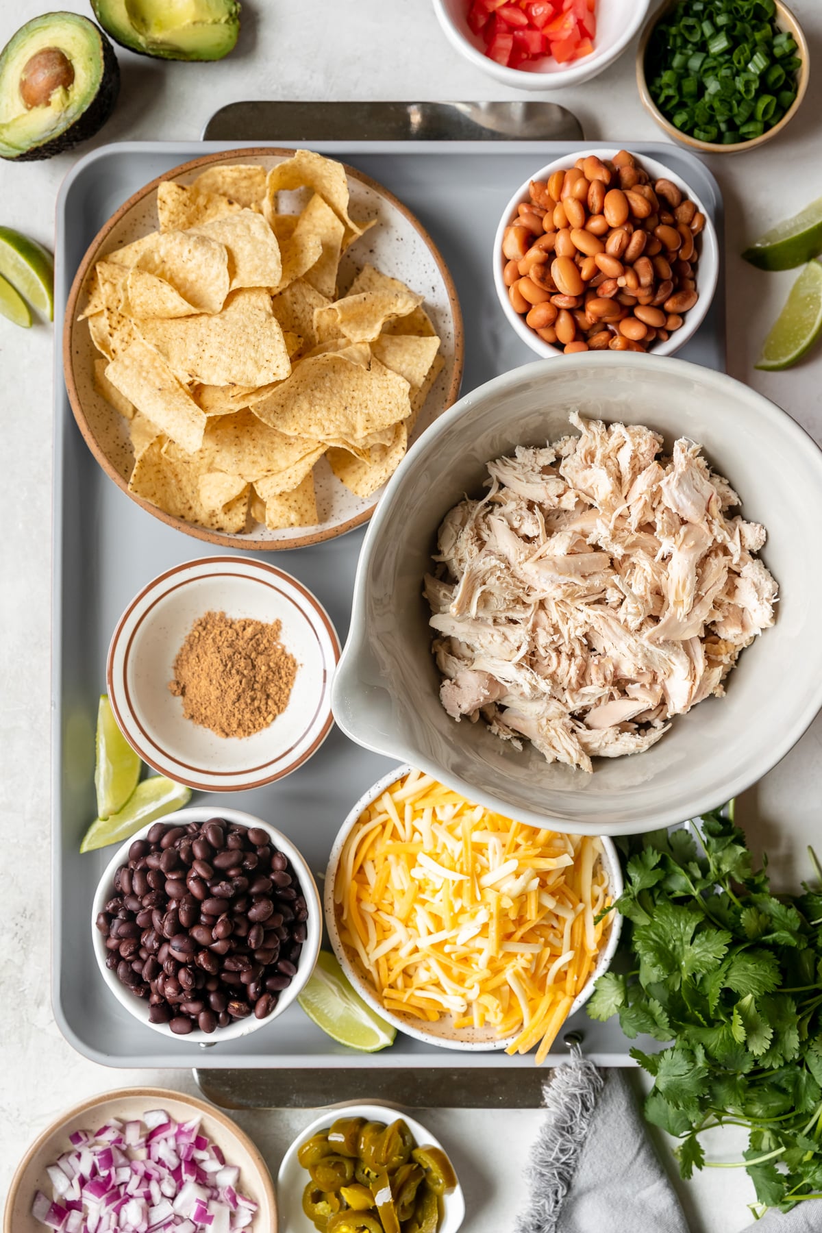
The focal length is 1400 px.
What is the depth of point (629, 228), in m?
0.641
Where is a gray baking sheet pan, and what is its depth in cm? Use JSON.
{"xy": [325, 568], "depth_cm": 70.2}
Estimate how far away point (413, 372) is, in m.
0.662
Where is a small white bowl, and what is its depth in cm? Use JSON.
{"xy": [442, 1025], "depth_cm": 68.9}
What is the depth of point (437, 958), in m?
0.676
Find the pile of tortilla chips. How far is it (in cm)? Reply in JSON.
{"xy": [257, 351], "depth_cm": 64.3}
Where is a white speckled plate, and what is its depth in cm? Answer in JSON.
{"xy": [374, 249], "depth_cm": 68.7}
